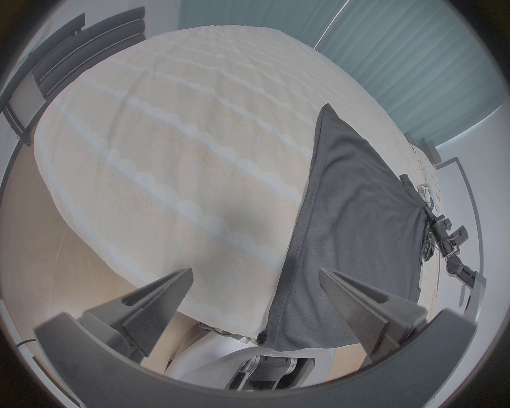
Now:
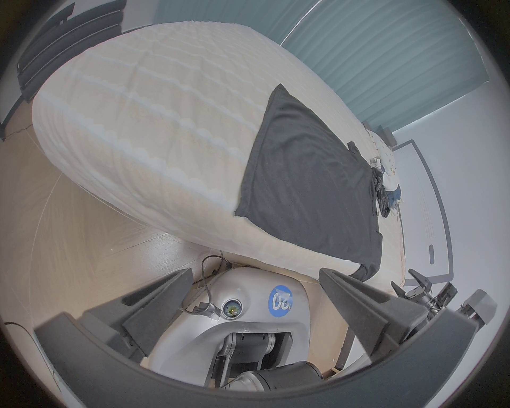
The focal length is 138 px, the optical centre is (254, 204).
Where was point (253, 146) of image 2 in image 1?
[292, 236]
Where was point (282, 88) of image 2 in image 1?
[330, 110]
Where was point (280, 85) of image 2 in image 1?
[327, 106]
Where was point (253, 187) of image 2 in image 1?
[284, 306]
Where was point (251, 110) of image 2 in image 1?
[292, 158]
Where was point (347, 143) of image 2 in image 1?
[400, 177]
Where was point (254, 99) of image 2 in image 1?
[294, 136]
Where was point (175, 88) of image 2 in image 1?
[172, 134]
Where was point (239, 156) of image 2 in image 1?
[269, 259]
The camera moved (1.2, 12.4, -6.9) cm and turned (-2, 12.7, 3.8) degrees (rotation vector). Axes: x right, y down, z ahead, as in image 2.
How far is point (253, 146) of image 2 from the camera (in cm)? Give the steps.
In image 1: (292, 236)
Lens distortion: small
With the camera's turn undone = (292, 236) rotated by (2, -12.7, -3.8) degrees = (262, 228)
Shift in y = 228 - 146 = 82 px
Pixels from centre = 228 - 204 = 24 px
Depth = (focal length * move down - pixels from centre * move ahead) / shift = (138 * 12.4 - 24 * (-6.9)) / 82 = (1711.2 - (-165.6)) / 82 = 1876.8 / 82 = 22.9 cm
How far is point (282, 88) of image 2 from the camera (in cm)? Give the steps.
In image 1: (330, 110)
Lens distortion: too large to triangulate
Depth by eye ~ 34.4 cm
